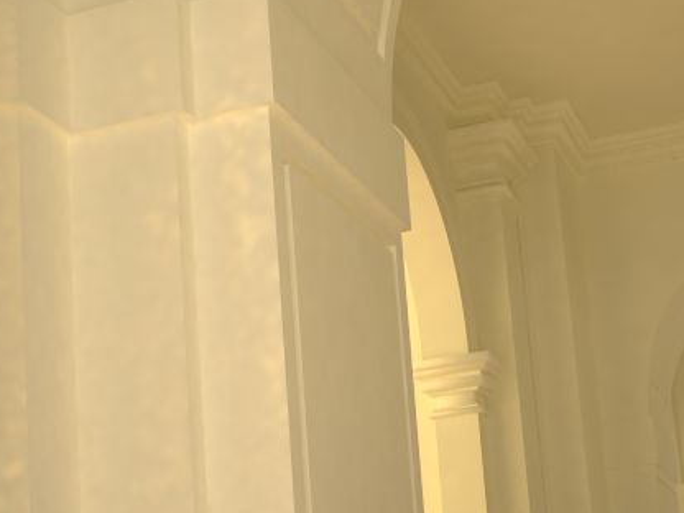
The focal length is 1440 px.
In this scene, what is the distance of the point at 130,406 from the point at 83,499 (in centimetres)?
34

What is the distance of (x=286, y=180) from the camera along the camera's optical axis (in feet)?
16.3

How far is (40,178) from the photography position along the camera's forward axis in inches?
189

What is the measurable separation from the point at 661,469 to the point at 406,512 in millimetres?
7778

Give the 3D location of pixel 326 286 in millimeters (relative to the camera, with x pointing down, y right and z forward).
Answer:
(113, -55, 5135)

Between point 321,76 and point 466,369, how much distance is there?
593 cm

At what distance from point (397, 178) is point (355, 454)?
144 centimetres

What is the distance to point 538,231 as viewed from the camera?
1245 cm

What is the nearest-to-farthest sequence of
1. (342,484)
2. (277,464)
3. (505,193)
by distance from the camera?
(277,464) → (342,484) → (505,193)

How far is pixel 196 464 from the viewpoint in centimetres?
457

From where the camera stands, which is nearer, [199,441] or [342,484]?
[199,441]

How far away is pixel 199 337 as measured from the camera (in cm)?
477

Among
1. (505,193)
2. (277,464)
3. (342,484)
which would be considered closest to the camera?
(277,464)

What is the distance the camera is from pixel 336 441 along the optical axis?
4.95 metres

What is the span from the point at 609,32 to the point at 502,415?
3066 mm

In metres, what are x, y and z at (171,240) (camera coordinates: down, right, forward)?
(-0.04, -0.56, 4.78)

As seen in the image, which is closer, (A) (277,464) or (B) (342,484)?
(A) (277,464)

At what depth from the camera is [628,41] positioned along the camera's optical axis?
11.5 m

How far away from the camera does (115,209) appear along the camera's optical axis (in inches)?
193

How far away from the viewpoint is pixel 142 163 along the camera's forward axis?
193 inches

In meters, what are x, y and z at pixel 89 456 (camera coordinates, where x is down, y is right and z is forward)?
(0.65, -0.82, 4.68)

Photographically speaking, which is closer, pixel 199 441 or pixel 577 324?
pixel 199 441

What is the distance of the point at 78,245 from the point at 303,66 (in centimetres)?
102
